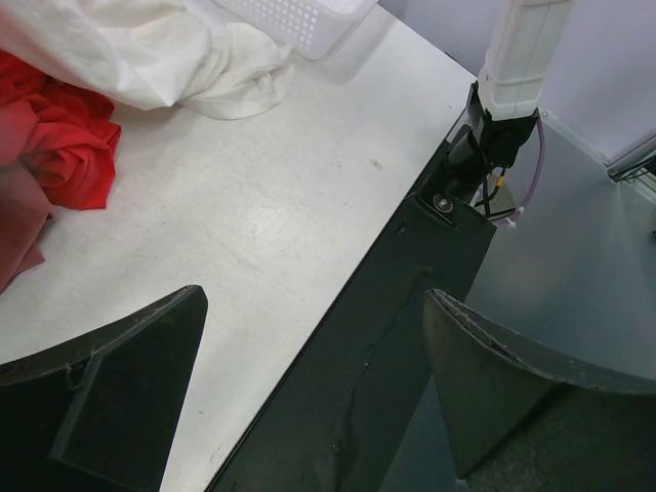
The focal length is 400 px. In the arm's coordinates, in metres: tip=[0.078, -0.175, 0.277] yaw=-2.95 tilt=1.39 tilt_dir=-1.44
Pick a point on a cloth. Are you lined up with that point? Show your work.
Cloth: pixel (145, 53)
Spot straight below the gripper: (229, 396)
Error right in the image ≈ -0.143 m
Error up in the image ≈ 0.336 m
Image right, in the arm's axes = (cos(yaw), sin(yaw)) = (cos(-2.95), sin(-2.95)) = (-0.982, -0.190)
Image up, in the arm's axes = (-sin(yaw), cos(yaw)) = (0.190, -0.982)
Move = error right × image right + error up × image up = -0.143 × (-0.982, -0.190) + 0.336 × (0.190, -0.982) = (0.204, -0.303) m
New position = tip + move = (0.078, -0.175) + (0.204, -0.303) = (0.282, -0.478) m
Distance to move = √(0.204² + (-0.303)²) = 0.365 m
Lined up (within 0.02 m)? 0.365 ≥ 0.02, so no
